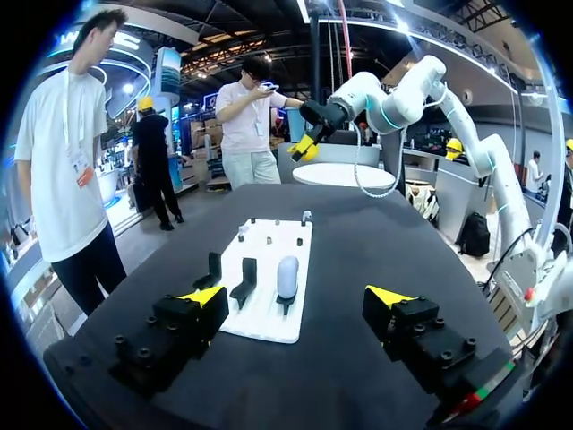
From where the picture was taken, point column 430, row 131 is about 154.7 inches away.
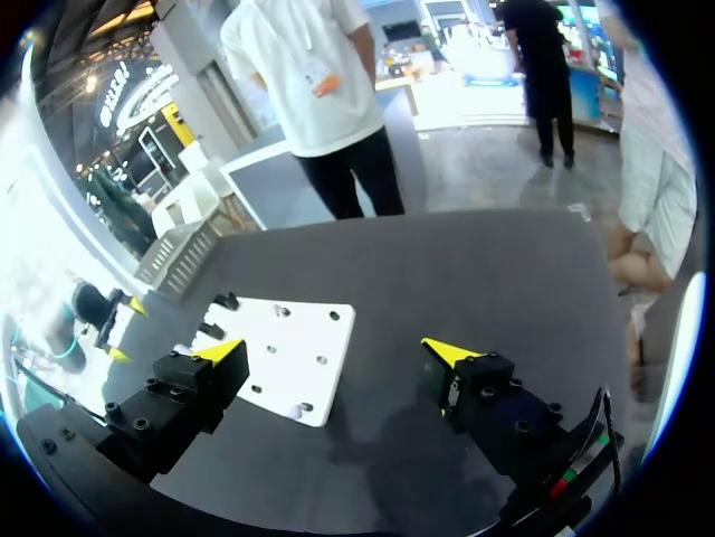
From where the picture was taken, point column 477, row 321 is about 9.0 inches away.
